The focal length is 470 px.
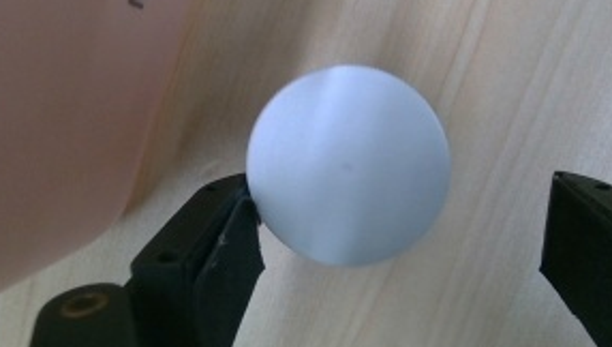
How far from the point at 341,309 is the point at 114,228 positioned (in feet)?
0.263

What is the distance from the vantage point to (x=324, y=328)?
159 millimetres

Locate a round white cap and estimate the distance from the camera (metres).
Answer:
[347,161], 0.092 metres

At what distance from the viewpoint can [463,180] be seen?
0.474ft

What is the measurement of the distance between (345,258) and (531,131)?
7.4cm

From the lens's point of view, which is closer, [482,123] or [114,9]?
[114,9]

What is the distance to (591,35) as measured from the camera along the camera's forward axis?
0.132 m

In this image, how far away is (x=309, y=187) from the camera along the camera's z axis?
0.306ft

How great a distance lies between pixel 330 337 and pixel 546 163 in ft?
0.302

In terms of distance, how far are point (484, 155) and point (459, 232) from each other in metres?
0.027

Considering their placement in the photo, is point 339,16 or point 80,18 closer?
point 80,18

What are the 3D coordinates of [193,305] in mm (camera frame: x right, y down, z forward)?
(-16, 20, 71)

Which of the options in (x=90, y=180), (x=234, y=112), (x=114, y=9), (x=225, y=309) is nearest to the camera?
(x=225, y=309)

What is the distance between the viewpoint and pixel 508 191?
14.3 centimetres

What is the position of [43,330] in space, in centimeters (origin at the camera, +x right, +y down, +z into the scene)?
(-3.4, 2.1, 6.5)

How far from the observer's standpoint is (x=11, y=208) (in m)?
0.100

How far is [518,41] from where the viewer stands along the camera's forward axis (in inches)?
5.32

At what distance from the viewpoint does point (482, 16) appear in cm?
13.5
